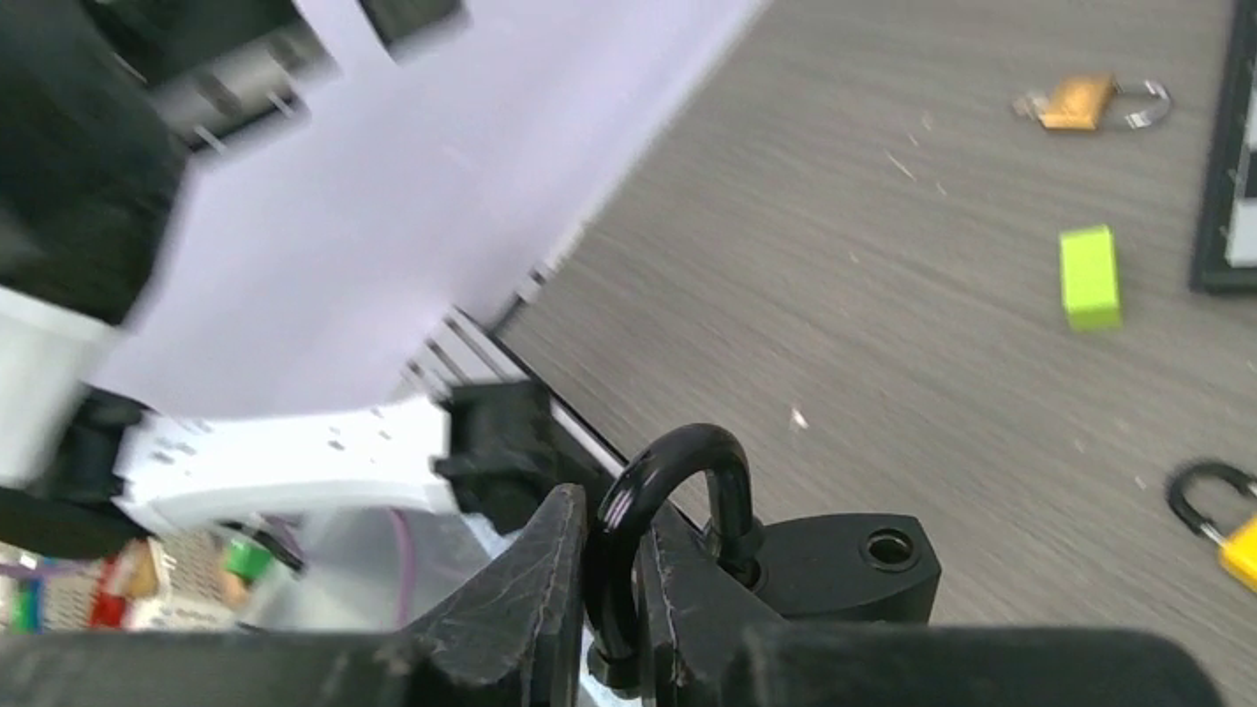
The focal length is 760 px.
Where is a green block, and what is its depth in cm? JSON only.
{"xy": [1086, 245], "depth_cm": 42.4}
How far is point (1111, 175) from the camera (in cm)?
45.6
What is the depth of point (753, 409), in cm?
53.6
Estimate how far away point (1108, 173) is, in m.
0.458
